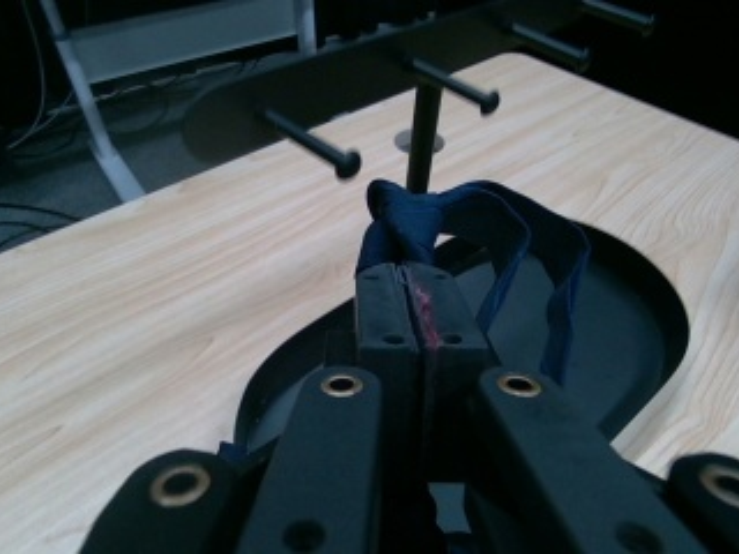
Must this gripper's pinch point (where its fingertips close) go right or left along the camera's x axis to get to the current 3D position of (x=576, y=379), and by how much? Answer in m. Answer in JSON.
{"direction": "right", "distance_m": 0.119}

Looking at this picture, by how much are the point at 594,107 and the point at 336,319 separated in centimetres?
41.5

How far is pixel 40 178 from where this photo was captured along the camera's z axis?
151.4cm

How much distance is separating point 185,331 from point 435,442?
0.918 ft

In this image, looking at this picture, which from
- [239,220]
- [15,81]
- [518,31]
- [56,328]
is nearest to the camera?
[518,31]

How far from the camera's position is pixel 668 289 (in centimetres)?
32.8

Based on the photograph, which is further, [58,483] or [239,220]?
[239,220]

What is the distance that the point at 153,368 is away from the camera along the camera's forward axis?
0.307 meters

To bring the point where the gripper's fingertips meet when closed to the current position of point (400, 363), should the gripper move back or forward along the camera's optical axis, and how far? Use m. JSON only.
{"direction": "back", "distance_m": 0.036}

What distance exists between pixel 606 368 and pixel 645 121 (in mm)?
338

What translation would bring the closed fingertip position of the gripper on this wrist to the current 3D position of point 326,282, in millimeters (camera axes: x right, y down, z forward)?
(-37, -3, 248)

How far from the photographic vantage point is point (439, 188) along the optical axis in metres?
0.443

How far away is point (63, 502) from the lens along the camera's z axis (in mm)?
251

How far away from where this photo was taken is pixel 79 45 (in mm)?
1353

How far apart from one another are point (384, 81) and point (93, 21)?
5.234ft

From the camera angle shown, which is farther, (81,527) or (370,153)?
(370,153)

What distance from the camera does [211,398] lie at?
29.5 cm

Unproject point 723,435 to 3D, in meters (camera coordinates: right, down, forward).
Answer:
(0.200, 0.090, 0.289)

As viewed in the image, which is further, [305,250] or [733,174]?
[733,174]

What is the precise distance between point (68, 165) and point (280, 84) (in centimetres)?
172.9

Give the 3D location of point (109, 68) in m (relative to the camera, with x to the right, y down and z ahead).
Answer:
(-0.764, -0.614, 1.437)

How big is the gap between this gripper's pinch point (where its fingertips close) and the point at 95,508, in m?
0.227

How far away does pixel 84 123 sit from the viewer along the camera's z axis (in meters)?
1.738

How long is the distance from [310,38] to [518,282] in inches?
64.94

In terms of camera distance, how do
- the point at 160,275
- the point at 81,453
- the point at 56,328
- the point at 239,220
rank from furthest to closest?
the point at 239,220 > the point at 160,275 > the point at 56,328 > the point at 81,453

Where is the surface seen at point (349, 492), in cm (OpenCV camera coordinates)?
(-0.2, 2.2, 5.2)

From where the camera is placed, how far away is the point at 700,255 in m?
0.392
